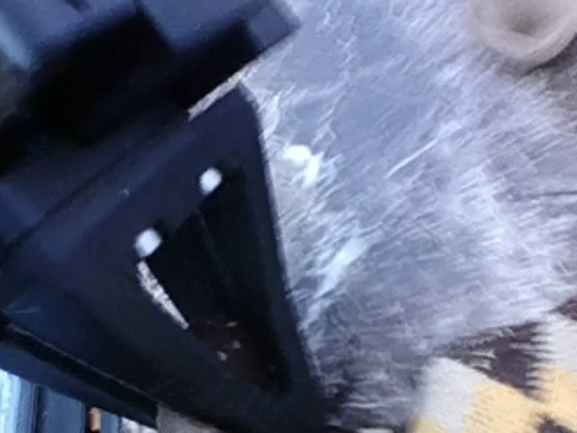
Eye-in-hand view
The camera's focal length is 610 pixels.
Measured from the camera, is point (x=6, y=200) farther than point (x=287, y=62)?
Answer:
no
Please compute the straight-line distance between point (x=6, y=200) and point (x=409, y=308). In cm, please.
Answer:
roughly 9.8 cm
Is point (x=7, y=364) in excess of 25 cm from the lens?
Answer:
no
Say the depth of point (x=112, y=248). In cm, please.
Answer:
roughly 8.3 cm
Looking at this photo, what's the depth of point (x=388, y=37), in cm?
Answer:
roughly 21.9 cm
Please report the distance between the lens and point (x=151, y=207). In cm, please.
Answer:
roughly 9.1 cm
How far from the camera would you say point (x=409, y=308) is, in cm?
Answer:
roughly 14.2 cm
